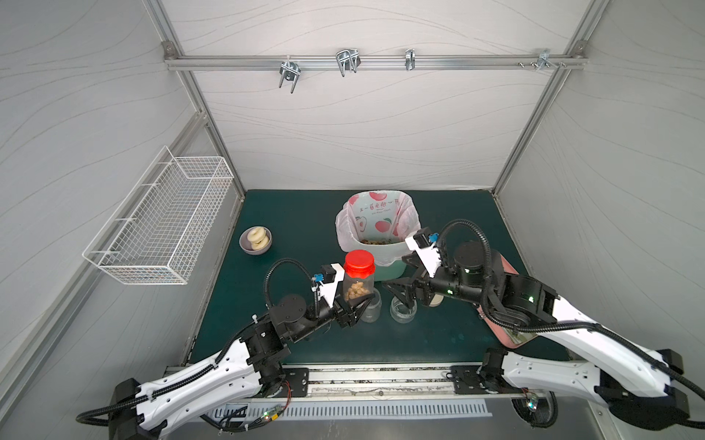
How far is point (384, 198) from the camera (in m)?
0.886
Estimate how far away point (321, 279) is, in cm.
57.1
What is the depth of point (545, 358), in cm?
59.1
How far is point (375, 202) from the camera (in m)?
0.897
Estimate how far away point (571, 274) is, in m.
0.784
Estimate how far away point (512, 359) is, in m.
0.638
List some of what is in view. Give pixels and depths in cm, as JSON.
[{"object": "white vent strip", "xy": [439, 409], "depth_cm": 71.4}, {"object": "grey bowl with buns", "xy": [256, 240], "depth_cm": 98.5}]
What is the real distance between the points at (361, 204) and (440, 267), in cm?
39.6
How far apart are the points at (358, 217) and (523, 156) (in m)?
0.746
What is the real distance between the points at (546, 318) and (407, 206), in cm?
49.2
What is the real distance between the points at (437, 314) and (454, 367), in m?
0.155
